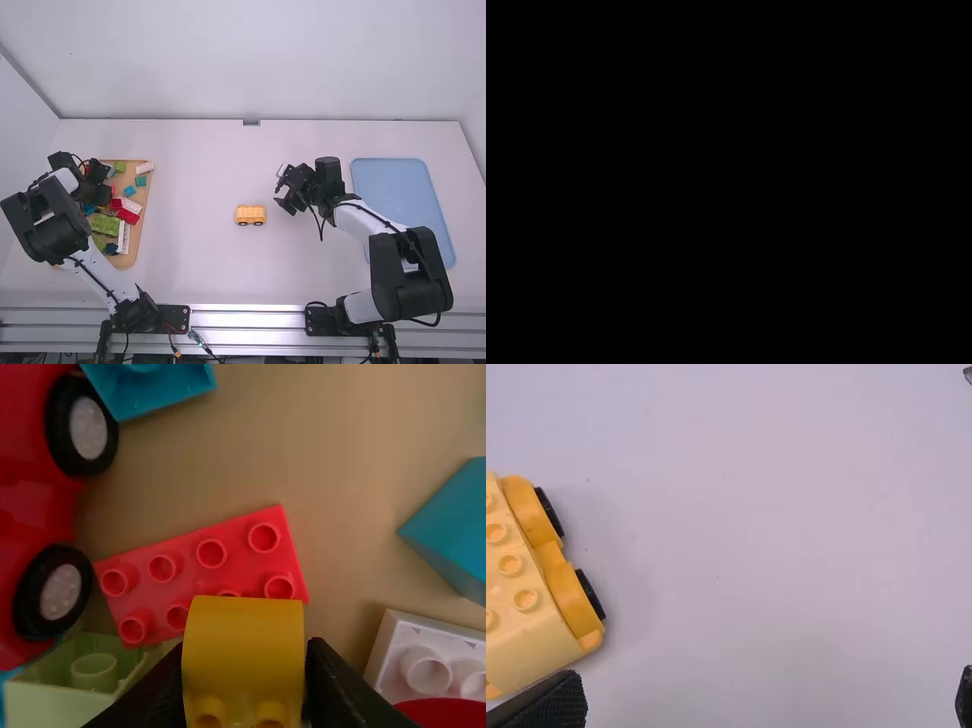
**Question:** is the gripper right of the car at pixel (x=508, y=582)
**Answer:** yep

**Question:** How far is it, along the gripper's heading, from the fingertips to the car at pixel (x=508, y=582)?
**Answer:** 0.060 meters

